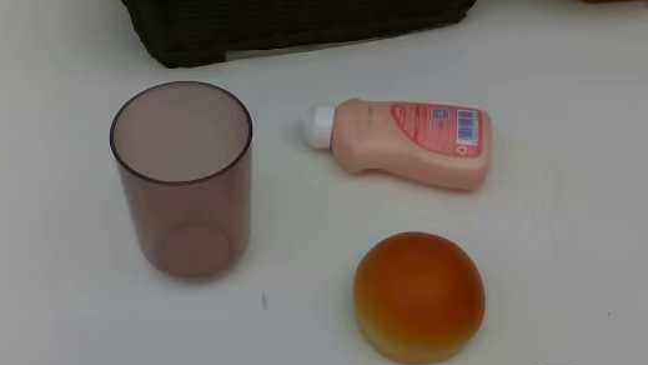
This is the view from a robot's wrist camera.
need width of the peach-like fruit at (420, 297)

6.6 cm

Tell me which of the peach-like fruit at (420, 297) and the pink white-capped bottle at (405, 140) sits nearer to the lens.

the peach-like fruit

